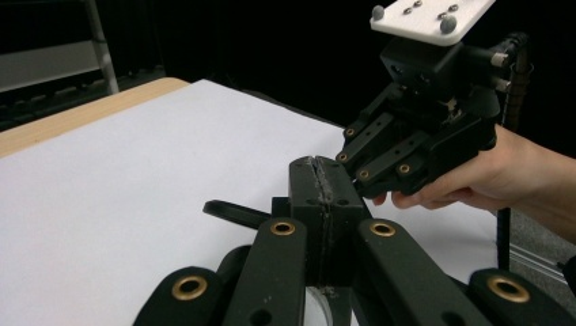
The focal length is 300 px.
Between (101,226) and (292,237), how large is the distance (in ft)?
0.898

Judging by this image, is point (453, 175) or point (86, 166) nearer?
point (453, 175)

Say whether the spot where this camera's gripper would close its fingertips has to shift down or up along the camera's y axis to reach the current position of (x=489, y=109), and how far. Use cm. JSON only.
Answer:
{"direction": "up", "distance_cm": 3.8}

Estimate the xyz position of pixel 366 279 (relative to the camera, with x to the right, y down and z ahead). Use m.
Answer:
(0.019, 0.029, 0.073)

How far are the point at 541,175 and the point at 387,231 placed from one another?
0.207 m

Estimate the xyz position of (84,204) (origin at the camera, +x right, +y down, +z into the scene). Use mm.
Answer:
(-203, 41, 292)

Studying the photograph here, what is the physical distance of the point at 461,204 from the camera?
344 mm

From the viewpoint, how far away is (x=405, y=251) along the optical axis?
0.063 m

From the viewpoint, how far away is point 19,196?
11.50 inches

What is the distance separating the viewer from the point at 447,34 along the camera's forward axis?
14.9 cm

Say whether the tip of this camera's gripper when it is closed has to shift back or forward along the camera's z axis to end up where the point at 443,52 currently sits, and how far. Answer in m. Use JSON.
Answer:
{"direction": "forward", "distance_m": 0.046}

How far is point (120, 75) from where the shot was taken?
2076mm

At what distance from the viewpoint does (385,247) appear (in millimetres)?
65

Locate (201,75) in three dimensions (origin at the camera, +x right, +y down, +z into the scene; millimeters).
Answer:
(-471, -478, 1604)

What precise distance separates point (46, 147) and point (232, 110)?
9.61 inches

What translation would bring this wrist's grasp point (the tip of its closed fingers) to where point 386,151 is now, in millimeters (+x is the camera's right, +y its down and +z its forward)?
(59, -16, 92)

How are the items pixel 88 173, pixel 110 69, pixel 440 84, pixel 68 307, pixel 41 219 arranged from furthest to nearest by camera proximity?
pixel 110 69 → pixel 88 173 → pixel 41 219 → pixel 68 307 → pixel 440 84

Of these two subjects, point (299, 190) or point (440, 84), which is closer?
point (299, 190)

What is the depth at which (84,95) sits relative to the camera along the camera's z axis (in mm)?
1829

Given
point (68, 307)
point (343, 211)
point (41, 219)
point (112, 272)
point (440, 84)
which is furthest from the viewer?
point (41, 219)

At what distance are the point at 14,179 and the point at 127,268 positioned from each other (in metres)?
0.182

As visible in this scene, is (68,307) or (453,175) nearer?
(453,175)

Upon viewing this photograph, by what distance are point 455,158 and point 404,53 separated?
2.74 inches

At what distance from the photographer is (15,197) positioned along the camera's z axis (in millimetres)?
291

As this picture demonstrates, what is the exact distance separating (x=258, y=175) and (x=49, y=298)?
21.4 centimetres

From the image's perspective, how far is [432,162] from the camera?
168mm

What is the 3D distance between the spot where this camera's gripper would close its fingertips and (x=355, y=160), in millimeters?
92
